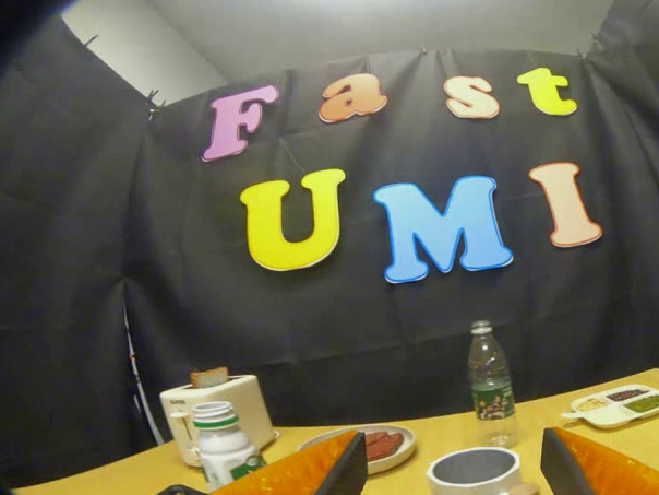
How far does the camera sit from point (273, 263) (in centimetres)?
97.3

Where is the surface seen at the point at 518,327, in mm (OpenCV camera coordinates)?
(457, 223, 765)

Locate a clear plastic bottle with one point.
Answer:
(492, 385)

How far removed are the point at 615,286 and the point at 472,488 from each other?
32.83 inches

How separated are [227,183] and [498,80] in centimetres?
93.5

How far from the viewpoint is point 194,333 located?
948mm

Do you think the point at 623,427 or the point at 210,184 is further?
the point at 210,184

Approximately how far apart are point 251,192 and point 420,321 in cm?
64.9

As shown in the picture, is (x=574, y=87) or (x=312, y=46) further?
(x=312, y=46)

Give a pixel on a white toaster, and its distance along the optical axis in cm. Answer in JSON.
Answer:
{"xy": [249, 407], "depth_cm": 58.5}

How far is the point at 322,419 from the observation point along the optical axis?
0.823 metres

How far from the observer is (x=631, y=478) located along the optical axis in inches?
2.25

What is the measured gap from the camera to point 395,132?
3.344 ft

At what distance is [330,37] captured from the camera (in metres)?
1.367

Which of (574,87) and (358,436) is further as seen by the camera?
(574,87)

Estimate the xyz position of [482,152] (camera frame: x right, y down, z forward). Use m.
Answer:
(0.412, -0.324, 0.926)

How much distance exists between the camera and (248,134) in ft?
3.771

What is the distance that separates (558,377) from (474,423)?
1.192ft

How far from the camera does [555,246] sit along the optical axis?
78.8 centimetres
